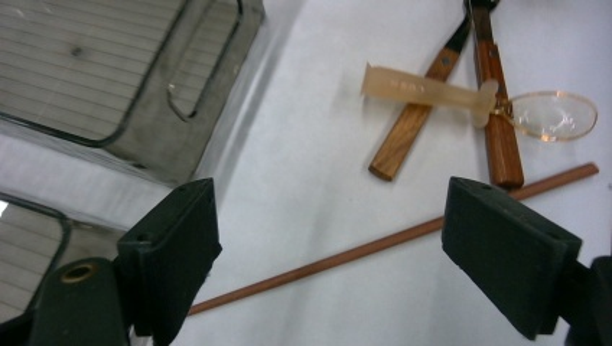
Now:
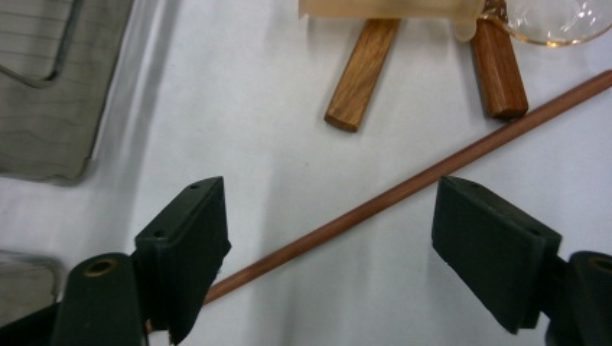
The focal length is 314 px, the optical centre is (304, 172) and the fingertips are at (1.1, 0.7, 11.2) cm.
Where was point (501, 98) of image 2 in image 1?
[503, 172]
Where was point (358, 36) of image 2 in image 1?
[400, 113]
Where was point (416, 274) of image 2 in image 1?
[424, 296]
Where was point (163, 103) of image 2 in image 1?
[251, 140]
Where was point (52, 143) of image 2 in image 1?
[175, 158]
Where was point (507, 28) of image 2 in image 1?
[512, 122]
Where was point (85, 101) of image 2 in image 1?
[200, 132]
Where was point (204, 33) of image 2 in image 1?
[288, 95]
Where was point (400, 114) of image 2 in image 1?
[425, 173]
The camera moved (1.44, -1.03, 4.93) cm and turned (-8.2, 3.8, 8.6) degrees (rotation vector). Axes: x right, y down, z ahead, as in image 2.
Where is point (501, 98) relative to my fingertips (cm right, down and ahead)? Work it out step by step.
Same point in image 1: (503, 172)
Lens distortion: small
Corrected for the turn = (503, 172) rotated by (8.2, -3.8, -8.6) degrees = (473, 100)
Disparity in x = 473 - 501 = -28 px
Pixels from centre = 473 - 304 = 169 px
Depth = (focal length × move right - pixels from centre × move ahead) / disparity = (314 × 1.44 - 169 × 4.93) / (-28) = (452.16 - 833.17) / (-28) = -381.01 / (-28) = 13.6 cm
Right of the camera = (x - centre x) × depth / focal length = (501 - 304) × 13.6 / 314 = 8.5 cm
Down from the camera = (y - centre y) × depth / focal length = (98 - 172) × 13.6 / 314 = -3.2 cm
Offset = (right, down, depth) - fingertips = (8.5, -3.2, 13.6) - (1.1, 0.7, 11.2) = (7.4, -3.9, 2.4) cm
Between the fingers? no
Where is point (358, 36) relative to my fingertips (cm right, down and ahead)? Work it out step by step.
Same point in image 1: (400, 113)
Lens distortion: small
Corrected for the turn = (400, 113) rotated by (8.2, -3.8, -8.6) degrees = (368, 54)
Disparity in y = 54 - 36 = 18 px
Pixels from centre = 54 - 172 = -118 px
Depth = (focal length × move down - pixels from centre × move ahead) / disparity = (314 × (-1.03) - (-118) × 4.93) / 18 = (-323.42 - (-581.74)) / 18 = 258.32 / 18 = 14.4 cm
Right of the camera = (x - centre x) × depth / focal length = (358 - 304) × 14.4 / 314 = 2.5 cm
Down from the camera = (y - centre y) × depth / focal length = (36 - 172) × 14.4 / 314 = -6.2 cm
Offset = (right, down, depth) - fingertips = (2.5, -6.2, 14.4) - (1.1, 0.7, 11.2) = (1.4, -6.9, 3.2) cm
Between the fingers? no
